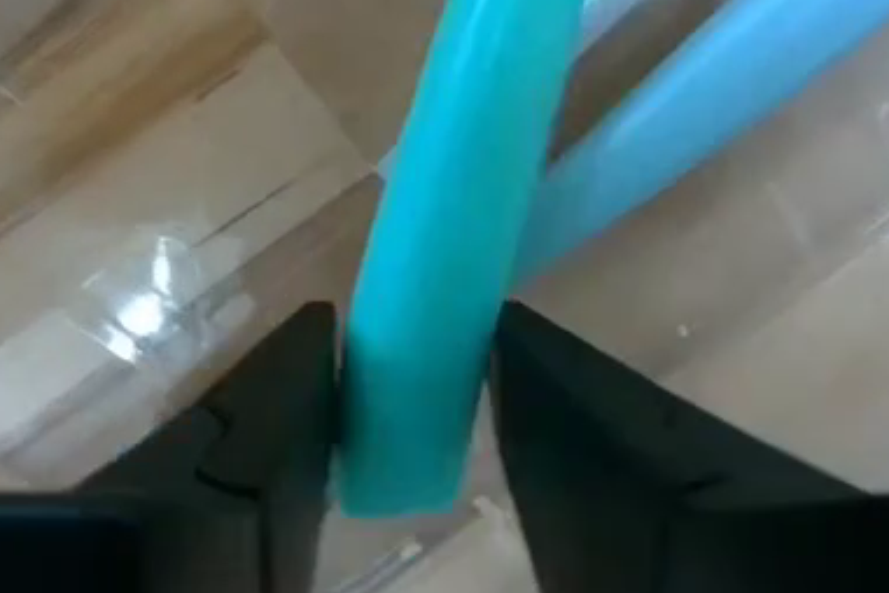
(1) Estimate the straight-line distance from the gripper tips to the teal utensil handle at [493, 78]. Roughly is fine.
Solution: 4 cm
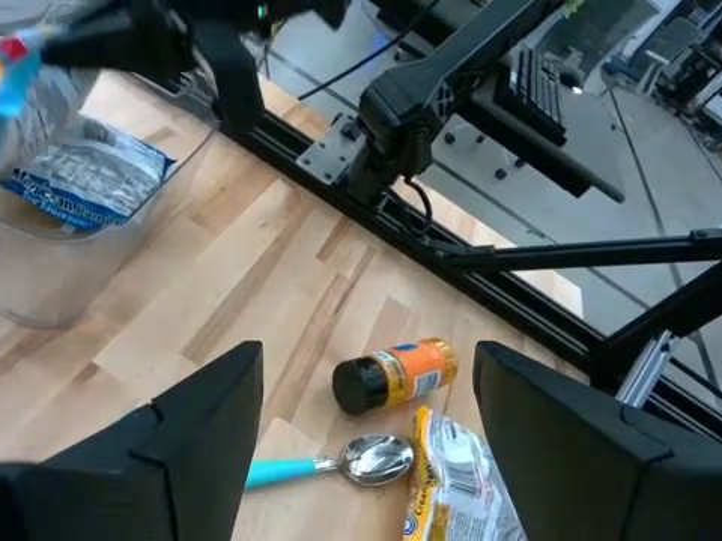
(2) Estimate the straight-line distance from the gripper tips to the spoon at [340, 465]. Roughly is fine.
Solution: 29 cm
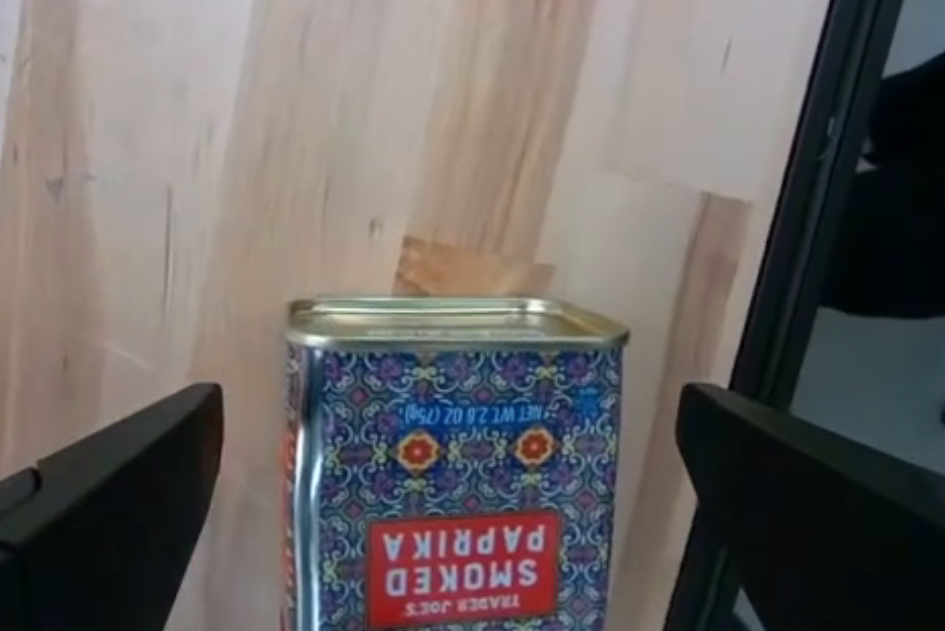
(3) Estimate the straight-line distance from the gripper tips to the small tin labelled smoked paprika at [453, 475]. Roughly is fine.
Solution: 2 cm
